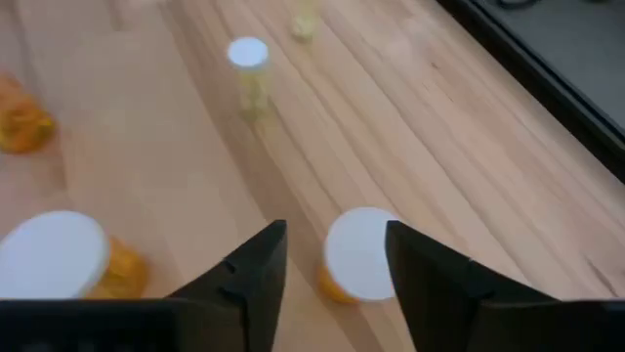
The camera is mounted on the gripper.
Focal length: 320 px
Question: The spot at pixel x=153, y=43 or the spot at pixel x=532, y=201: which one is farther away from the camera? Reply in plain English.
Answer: The more distant is the spot at pixel x=153, y=43.

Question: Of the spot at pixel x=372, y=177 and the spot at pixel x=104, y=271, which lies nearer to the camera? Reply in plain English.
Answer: The spot at pixel x=104, y=271 is closer to the camera.

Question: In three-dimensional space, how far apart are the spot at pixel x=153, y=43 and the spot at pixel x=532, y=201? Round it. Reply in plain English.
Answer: Around 35 cm.

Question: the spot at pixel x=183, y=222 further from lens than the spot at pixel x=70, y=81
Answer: No

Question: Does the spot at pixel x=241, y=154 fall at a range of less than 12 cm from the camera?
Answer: No

